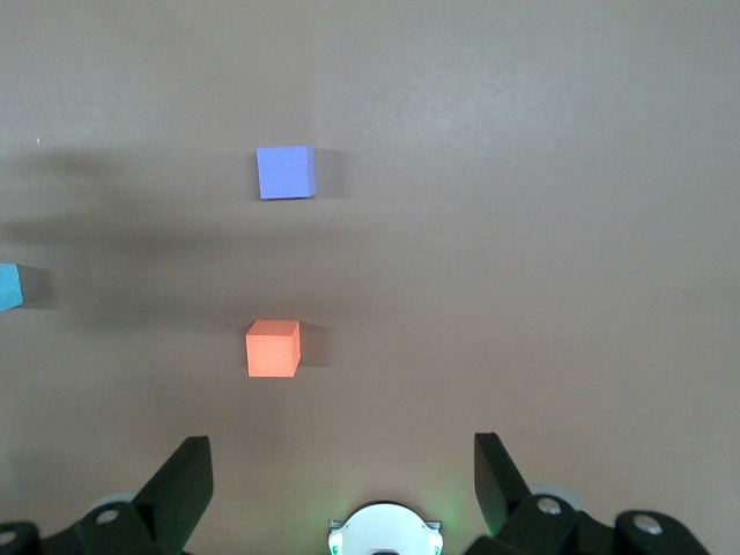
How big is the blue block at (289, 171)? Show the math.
Actual size ≈ 6.5 cm
Endpoints: (260, 173), (314, 171)
Apparent size = sqrt((314 - 260)^2 + (173 - 171)^2) = 54 px
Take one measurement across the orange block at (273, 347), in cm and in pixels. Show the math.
Actual size ≈ 7.8 cm
Endpoints: (273, 320), (273, 376)
Apparent size = 376 - 320 = 56 px
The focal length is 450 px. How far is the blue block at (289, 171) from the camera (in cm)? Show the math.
Depth = focal length * actual size / apparent size = 450 * 6.5 / 54 = 54.2 cm
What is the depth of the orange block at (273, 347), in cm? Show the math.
Depth = focal length * actual size / apparent size = 450 * 7.8 / 56 = 62.7 cm
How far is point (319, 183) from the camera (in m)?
0.597
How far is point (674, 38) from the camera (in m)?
0.543
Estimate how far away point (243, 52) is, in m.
0.557
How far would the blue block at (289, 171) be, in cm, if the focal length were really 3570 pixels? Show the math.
Depth = focal length * actual size / apparent size = 3570 * 6.5 / 54 = 429.7 cm
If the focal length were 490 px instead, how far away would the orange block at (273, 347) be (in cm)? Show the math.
Depth = focal length * actual size / apparent size = 490 * 7.8 / 56 = 68.2 cm
